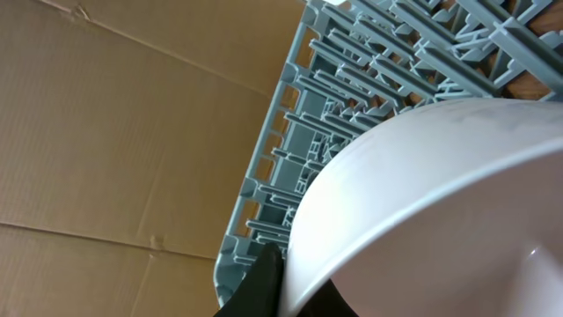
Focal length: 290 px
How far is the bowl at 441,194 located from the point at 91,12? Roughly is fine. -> 24 in.
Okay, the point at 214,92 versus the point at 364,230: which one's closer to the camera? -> The point at 364,230.
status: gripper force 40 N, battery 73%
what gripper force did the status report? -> The status reported a gripper force of 40 N.
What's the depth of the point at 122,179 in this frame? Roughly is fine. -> 22 in.
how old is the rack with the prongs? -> I can't tell the rack's age from a photo.
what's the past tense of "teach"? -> The past tense of "teach" is "taught".
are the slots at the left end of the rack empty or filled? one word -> Empty
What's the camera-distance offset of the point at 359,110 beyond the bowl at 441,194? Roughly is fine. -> 13 in.
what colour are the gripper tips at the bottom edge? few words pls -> Black
